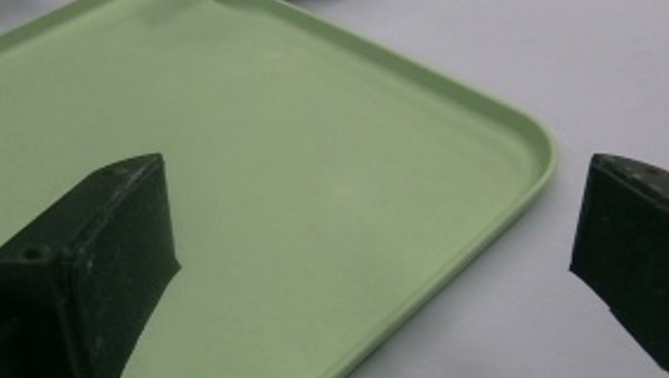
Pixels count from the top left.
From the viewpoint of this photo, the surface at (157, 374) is 19cm away.
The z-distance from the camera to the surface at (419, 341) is 18cm.
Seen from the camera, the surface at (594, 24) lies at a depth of 30cm.
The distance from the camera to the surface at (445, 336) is 18cm.
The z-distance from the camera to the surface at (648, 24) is 29cm.
